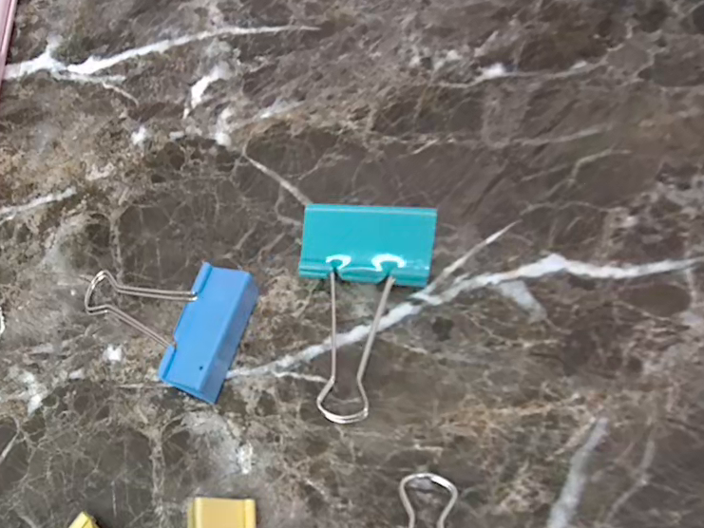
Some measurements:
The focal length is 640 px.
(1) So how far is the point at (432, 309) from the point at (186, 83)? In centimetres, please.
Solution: 16.1 centimetres
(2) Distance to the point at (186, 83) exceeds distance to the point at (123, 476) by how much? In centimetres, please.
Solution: 7.6 centimetres
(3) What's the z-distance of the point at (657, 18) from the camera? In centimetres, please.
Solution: 31.9 centimetres
